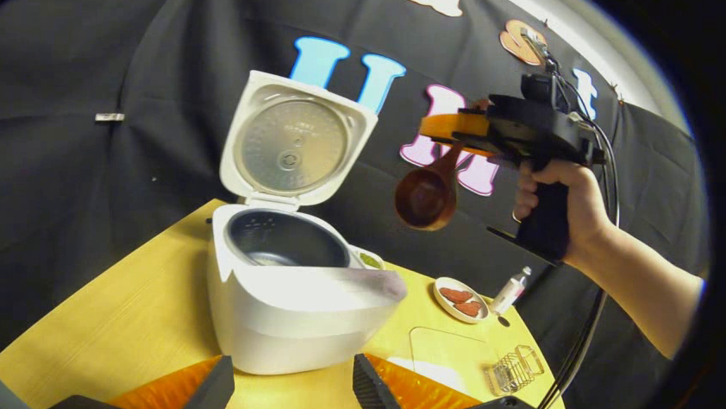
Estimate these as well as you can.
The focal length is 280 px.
the point at (x=251, y=248) z-depth: 19.0 in.
true distance the point at (x=251, y=248) to the point at (x=463, y=194): 26.3 in.
the point at (x=463, y=194) vs the point at (x=438, y=400) farther: The point at (x=463, y=194).
est. distance the point at (x=438, y=400) to the point at (x=273, y=127): 17.4 in.
the point at (x=308, y=307) range from camera: 9.4 in.
foreground pick, the point at (x=330, y=299) vs the point at (x=273, y=127): The point at (x=330, y=299).
range to the point at (x=222, y=97): 26.9 in.
